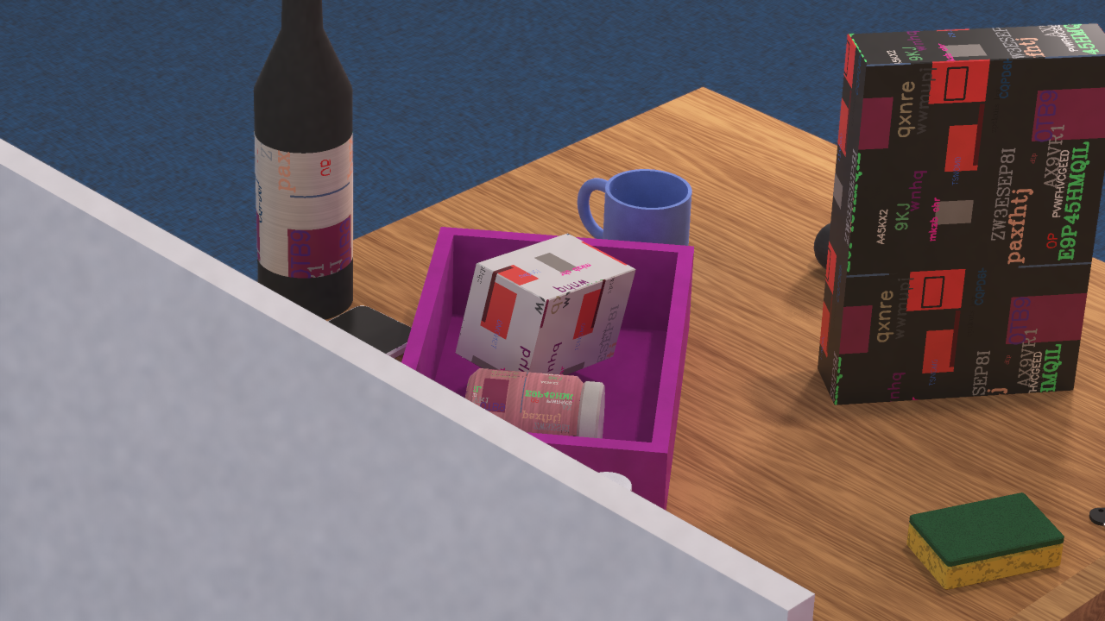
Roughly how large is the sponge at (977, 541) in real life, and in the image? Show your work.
True size ≈ 10.0 cm
Edge pixels: (915, 555), (1055, 526)
Apparent size = √((1055 - 915)² + (555 - 526)²) = 143 px
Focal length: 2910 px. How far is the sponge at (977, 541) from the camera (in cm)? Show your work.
Depth = focal length × true size / apparent size = 2910 × 10.0 / 143 = 203.5 cm
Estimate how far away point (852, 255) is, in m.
2.158
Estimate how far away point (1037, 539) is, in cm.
203.0
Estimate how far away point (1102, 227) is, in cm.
424.9
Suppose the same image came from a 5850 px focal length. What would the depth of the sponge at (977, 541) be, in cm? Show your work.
Depth = focal length × true size / apparent size = 5850 × 10.0 / 143 = 409.1 cm
